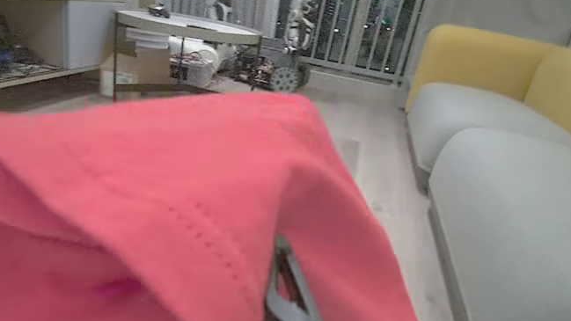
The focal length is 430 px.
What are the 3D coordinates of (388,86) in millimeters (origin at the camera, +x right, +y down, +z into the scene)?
(869, -621, 3843)

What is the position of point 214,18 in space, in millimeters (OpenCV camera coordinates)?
(-566, -1117, 3492)

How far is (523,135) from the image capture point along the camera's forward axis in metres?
1.527

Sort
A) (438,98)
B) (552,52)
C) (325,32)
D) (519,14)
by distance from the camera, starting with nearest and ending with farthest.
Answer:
(438,98) → (552,52) → (519,14) → (325,32)

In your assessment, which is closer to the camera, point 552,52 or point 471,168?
point 471,168

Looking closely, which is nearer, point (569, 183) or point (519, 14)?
point (569, 183)

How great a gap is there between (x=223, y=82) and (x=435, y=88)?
1.555 m

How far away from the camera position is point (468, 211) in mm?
1177

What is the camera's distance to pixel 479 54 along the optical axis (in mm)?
2755

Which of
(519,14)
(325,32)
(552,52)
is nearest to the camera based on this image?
(552,52)

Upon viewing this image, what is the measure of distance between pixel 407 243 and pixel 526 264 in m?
0.674

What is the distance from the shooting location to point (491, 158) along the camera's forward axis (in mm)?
1284

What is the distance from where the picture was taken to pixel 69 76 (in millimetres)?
2668

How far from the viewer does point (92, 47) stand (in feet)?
7.414

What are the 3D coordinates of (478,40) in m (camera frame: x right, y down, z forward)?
(1.154, -0.716, 2.762)

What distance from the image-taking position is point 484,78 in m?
2.777

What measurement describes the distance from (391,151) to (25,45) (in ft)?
6.474

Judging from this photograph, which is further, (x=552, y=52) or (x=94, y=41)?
(x=552, y=52)

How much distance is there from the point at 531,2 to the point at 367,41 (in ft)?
4.056

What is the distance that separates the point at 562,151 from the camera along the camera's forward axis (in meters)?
1.401

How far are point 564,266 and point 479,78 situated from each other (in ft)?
7.442

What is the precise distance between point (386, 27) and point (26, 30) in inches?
110.71

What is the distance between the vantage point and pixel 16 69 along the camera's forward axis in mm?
1900
